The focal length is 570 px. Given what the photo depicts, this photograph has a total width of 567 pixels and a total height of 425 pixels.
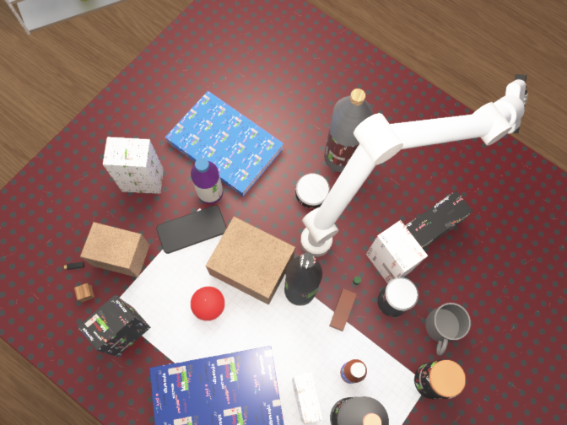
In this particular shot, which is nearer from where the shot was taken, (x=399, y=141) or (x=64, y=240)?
(x=399, y=141)

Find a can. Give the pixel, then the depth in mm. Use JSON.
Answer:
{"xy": [312, 190], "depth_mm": 1395}

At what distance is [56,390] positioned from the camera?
6.852 feet

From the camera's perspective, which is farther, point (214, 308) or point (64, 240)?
point (64, 240)

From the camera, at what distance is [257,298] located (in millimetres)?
1333

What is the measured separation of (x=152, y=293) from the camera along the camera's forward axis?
4.403 ft

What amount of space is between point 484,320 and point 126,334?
0.822 m

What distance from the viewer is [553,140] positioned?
2.448 meters

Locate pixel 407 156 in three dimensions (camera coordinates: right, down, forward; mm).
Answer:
(326, -147, 1468)

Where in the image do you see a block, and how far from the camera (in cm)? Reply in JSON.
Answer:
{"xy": [342, 309], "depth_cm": 131.5}

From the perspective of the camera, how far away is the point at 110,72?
2509 millimetres

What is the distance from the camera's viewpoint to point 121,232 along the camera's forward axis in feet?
4.232

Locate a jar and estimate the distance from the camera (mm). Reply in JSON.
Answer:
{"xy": [440, 379], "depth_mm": 1156}

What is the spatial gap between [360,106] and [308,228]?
28.6cm

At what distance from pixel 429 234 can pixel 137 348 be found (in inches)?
28.24

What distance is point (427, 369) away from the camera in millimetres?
1189

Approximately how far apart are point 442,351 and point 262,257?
453 millimetres

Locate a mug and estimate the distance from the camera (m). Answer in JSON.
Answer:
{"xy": [448, 325], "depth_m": 1.327}

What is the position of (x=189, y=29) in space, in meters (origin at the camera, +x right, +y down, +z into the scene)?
(-0.260, -0.505, 1.577)

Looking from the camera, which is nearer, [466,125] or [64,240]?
[466,125]

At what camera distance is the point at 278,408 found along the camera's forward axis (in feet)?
3.987
